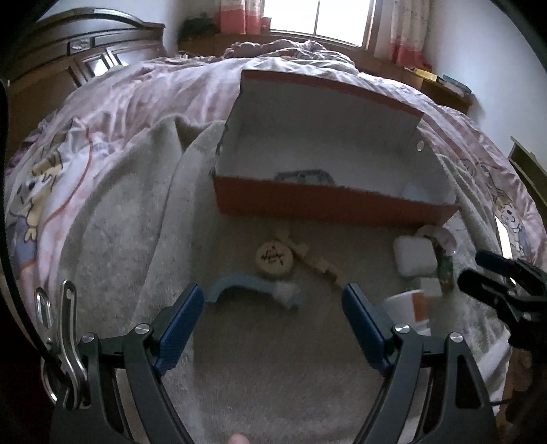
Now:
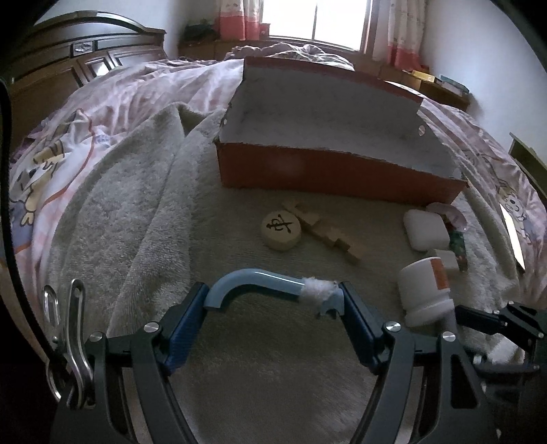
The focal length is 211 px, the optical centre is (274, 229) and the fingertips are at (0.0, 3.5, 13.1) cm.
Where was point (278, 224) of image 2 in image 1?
[272, 256]
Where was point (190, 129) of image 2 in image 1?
[187, 145]
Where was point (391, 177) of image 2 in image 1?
[383, 207]
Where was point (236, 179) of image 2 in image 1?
[231, 208]
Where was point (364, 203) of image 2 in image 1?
[355, 229]
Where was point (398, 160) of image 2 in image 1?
[391, 184]
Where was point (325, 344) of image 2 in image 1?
[311, 361]
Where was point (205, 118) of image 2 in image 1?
[202, 132]
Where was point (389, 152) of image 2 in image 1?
[384, 170]
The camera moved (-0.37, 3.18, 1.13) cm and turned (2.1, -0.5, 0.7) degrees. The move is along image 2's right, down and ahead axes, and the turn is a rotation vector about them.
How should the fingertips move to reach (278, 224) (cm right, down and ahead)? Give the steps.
In image 1: (272, 256)
Lens distortion: small
Without the rotation = (272, 256) rotated by (-2.1, 0.5, -0.7) degrees = (274, 264)
Shift in y = 264 - 224 = 40 px
Pixels from centre = 264 - 229 = 35 px
Depth = (focal length * move down - pixels from centre * move ahead) / shift = (211 * 3.18 - 35 * 1.13) / 40 = (670.98 - 39.55) / 40 = 631.43 / 40 = 15.8 cm
Right of the camera = (x - centre x) * depth / focal length = (278 - 274) * 15.8 / 211 = 0.3 cm
Down from the camera = (y - centre y) * depth / focal length = (224 - 229) * 15.8 / 211 = -0.4 cm
From the fingertips = (right, down, depth) - fingertips = (0.3, -0.4, 15.8) - (0.0, 3.5, 13.1) = (0.3, -3.9, 2.7) cm
Would closing now pinch that exact spot? no
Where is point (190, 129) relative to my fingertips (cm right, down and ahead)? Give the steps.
In image 1: (187, 145)
Lens distortion: too large to triangulate
Depth by eye: about 25.4 cm
Right of the camera: about -11.7 cm
Down from the camera: about -14.0 cm
From the fingertips = (right, down, depth) - fingertips = (-11.7, -14.0, 25.4) - (0.0, 3.5, 13.1) = (-11.7, -17.5, 12.3) cm
Would closing now pinch that exact spot? no
